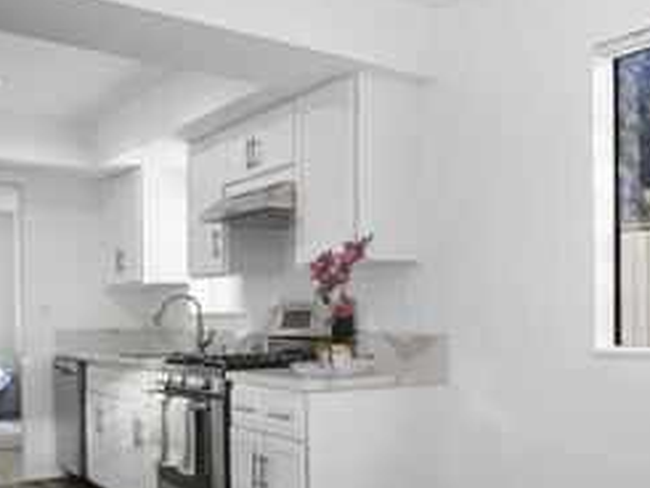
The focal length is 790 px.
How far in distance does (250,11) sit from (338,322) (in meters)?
1.41

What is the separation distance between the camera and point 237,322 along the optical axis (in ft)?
18.1

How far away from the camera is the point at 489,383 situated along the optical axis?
10.7ft

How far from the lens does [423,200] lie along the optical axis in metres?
3.68

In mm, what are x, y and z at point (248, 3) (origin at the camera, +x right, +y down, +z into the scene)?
(-253, -895, 3243)

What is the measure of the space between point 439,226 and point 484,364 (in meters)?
0.69

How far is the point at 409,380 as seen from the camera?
345cm

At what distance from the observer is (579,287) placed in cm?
285

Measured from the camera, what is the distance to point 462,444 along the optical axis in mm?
3388

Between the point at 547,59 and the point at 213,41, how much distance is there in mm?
1299

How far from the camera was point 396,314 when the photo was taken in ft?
12.6

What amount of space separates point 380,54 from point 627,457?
200cm

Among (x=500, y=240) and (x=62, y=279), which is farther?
(x=62, y=279)

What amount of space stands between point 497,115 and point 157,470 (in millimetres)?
2644

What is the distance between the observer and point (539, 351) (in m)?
3.00

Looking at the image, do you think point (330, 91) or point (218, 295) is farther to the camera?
point (218, 295)

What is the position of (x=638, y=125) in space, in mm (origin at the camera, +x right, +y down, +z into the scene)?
(1171, -454, 2841)

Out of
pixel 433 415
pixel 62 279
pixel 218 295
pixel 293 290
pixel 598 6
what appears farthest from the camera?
pixel 62 279

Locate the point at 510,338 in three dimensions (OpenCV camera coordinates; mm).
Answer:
(760, 385, 3154)

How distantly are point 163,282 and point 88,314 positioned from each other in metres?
1.03

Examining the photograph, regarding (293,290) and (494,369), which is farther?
(293,290)

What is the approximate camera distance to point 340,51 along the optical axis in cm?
344

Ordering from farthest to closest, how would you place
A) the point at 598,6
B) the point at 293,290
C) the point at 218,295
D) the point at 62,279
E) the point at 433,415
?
the point at 62,279, the point at 218,295, the point at 293,290, the point at 433,415, the point at 598,6
